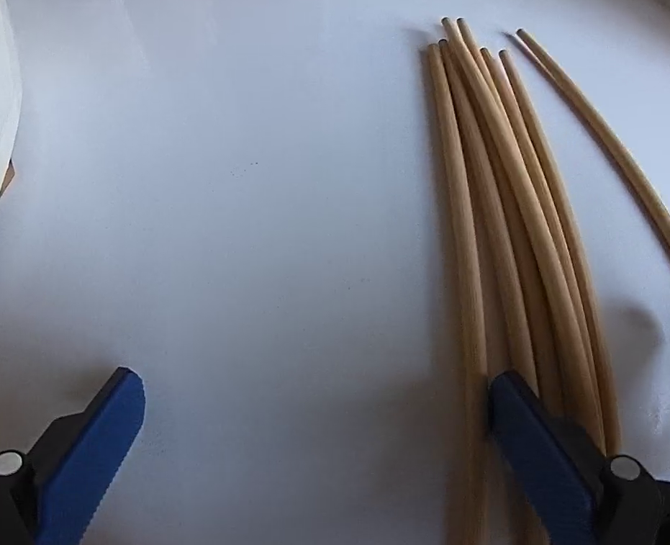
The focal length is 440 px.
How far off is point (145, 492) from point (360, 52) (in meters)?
0.178

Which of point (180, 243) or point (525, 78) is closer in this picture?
point (180, 243)

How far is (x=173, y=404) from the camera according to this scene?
0.377ft

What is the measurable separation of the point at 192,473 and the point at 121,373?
1.32 inches

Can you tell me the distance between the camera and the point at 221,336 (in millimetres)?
123

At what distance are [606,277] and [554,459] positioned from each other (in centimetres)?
8.3

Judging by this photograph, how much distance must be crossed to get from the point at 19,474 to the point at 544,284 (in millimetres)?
141

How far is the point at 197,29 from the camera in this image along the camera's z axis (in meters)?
0.172

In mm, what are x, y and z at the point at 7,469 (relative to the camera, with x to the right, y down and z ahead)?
(-61, 39, 61)

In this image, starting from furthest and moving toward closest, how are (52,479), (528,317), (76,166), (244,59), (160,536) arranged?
(244,59) > (76,166) > (528,317) > (160,536) > (52,479)

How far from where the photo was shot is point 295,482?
0.109 meters

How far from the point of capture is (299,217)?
138 millimetres

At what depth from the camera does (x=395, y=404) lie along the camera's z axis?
0.386 feet

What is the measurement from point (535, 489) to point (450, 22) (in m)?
0.177

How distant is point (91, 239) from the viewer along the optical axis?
133mm

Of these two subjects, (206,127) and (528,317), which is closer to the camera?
(528,317)

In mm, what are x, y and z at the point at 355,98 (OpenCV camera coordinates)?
(8, -65, 157)

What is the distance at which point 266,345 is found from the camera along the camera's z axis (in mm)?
122

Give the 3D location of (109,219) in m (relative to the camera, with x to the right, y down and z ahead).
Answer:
(-0.076, -0.017, 0.135)

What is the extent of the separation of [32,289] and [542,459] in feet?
0.518

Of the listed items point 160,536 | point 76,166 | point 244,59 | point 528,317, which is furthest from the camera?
point 244,59

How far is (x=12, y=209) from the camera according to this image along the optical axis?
13.6cm

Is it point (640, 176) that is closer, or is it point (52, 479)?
point (52, 479)
